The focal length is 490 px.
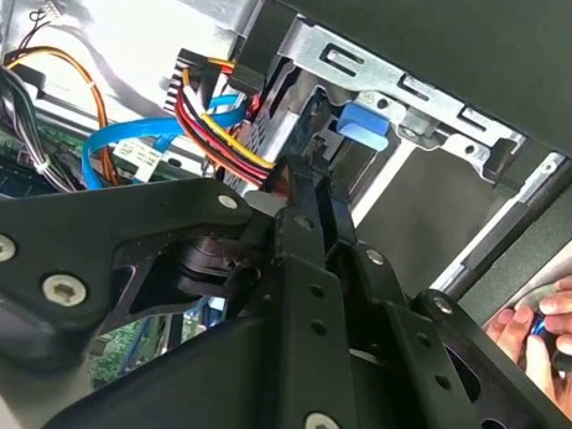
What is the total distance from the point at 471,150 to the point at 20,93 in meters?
0.198

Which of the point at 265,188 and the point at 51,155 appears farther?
the point at 51,155

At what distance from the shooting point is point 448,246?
7.97 inches

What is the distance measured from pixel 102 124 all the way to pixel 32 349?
0.237m

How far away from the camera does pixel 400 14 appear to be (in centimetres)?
12.6

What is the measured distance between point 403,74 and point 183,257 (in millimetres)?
80

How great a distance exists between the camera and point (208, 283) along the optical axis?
0.114 m

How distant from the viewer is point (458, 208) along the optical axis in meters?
0.214

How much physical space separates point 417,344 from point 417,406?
15 mm

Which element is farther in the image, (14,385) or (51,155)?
(51,155)

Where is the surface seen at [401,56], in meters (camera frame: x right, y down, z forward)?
(0.031, -0.042, 0.132)

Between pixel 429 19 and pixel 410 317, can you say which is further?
pixel 429 19

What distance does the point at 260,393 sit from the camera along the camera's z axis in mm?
71

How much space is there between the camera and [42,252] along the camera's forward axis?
7.2cm

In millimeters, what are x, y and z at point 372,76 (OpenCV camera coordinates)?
(24, -39, 139)

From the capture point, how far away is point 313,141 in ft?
0.553

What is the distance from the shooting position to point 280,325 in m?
0.080

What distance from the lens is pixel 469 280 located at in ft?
0.600

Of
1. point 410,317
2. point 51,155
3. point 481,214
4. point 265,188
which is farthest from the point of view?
point 51,155

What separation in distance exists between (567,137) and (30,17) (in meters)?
0.269

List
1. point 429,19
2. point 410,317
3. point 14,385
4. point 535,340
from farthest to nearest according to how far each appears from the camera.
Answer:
point 535,340
point 429,19
point 410,317
point 14,385

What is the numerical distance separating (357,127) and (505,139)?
4.7 cm

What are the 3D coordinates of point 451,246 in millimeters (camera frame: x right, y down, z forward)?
(67, 13, 201)
